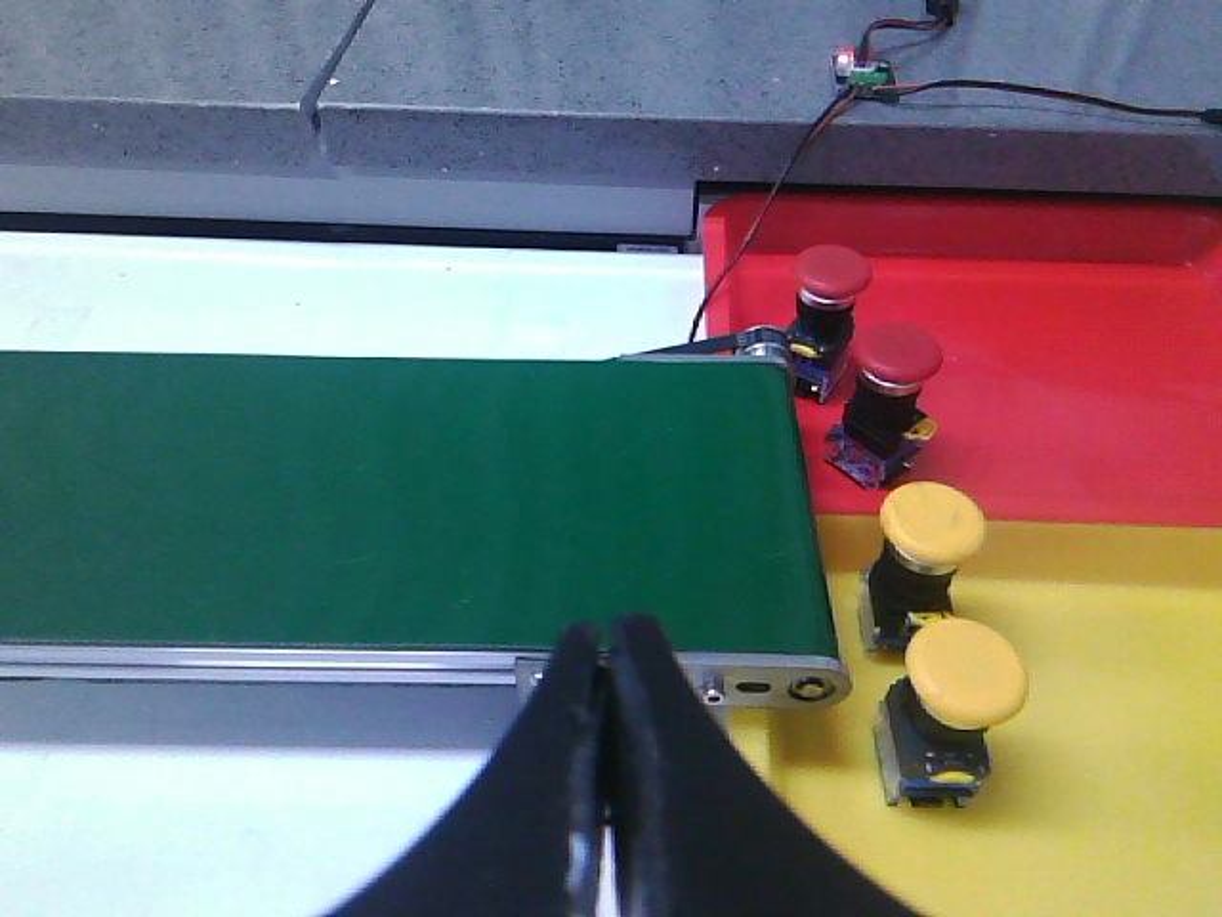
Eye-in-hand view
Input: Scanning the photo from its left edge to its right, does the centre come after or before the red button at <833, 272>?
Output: before
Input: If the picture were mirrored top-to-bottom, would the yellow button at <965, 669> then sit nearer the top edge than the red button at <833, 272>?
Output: yes
